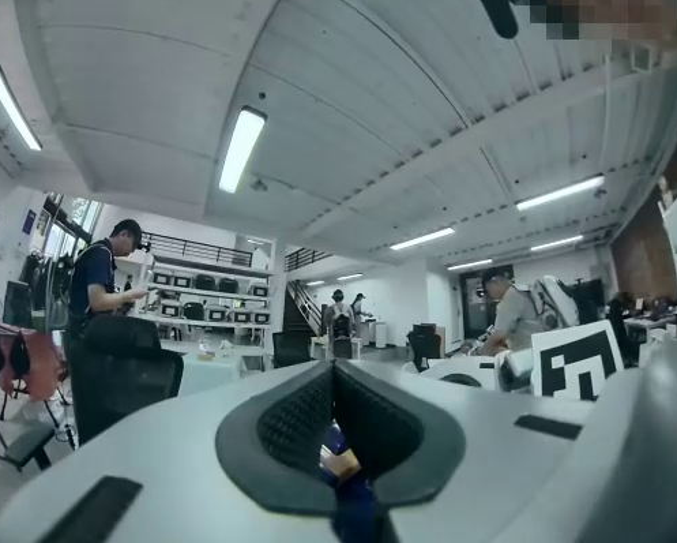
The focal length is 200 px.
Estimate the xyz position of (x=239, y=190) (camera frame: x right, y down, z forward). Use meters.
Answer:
(-1.391, -1.131, 2.576)

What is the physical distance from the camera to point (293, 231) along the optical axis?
3.878 meters

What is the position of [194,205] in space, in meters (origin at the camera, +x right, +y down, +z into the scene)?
(-2.301, -1.040, 2.766)

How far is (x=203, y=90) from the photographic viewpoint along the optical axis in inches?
43.40

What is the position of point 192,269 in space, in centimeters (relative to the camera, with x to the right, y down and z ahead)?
(-211.8, -1.3, 261.0)

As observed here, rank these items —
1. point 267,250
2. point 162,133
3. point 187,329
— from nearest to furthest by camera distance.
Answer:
point 162,133, point 187,329, point 267,250

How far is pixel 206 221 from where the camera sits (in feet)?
9.802

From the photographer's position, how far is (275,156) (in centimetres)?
199.8

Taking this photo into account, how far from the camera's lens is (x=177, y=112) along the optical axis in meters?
1.230

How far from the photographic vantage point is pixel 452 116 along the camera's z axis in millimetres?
1430

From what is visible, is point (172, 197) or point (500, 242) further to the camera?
point (500, 242)

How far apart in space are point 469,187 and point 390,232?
1768 mm

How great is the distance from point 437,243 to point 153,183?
5343mm

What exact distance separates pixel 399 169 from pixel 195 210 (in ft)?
10.262

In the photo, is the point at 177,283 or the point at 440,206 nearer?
the point at 177,283

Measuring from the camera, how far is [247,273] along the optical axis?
310.4 centimetres

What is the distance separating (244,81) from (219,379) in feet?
8.629

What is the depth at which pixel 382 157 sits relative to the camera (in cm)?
204.3

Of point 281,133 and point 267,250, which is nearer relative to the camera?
point 281,133

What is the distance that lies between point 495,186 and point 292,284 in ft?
18.678

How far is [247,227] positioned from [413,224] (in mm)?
2997

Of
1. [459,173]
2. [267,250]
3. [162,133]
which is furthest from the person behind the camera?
[267,250]

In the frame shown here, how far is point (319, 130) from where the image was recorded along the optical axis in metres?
1.687
